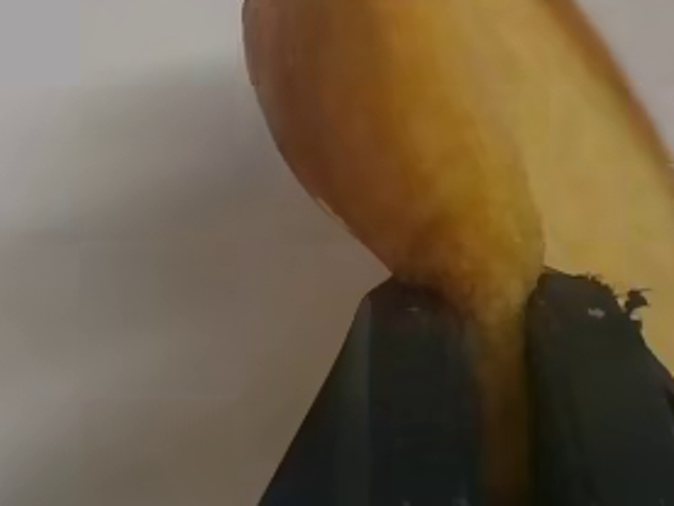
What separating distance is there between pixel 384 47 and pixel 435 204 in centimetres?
1.5

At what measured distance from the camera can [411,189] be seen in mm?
85

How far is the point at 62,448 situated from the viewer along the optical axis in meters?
0.162

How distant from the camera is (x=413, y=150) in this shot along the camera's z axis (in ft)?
0.280

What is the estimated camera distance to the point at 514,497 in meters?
0.077

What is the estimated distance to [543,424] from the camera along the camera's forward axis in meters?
0.075

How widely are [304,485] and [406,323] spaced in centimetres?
1.8

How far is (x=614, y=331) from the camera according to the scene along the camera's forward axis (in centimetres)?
7.9

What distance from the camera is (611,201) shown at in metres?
0.114

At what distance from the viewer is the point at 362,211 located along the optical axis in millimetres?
90

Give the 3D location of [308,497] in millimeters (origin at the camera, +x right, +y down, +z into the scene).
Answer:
(-2, 17, 68)

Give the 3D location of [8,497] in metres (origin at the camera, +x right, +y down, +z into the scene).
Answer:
(-0.051, 0.038, 0.155)

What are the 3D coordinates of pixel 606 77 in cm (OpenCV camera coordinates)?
(3.9, -2.5, 13.6)

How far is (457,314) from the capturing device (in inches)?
3.23
